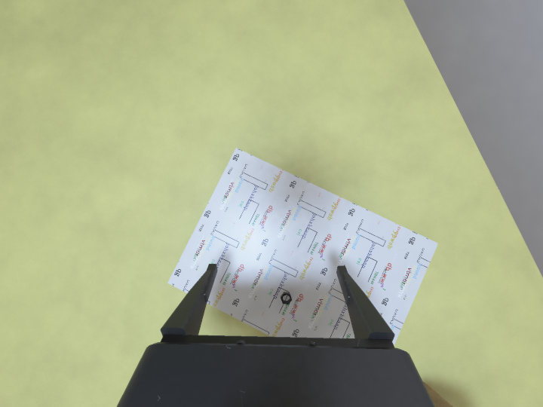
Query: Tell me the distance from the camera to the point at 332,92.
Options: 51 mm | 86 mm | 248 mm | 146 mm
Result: 248 mm
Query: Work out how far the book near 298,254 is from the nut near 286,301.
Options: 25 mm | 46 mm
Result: 46 mm
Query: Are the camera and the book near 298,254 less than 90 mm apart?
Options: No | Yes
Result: No
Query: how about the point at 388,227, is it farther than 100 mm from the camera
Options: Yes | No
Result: Yes
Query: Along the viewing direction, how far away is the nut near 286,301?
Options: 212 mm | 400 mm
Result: 212 mm
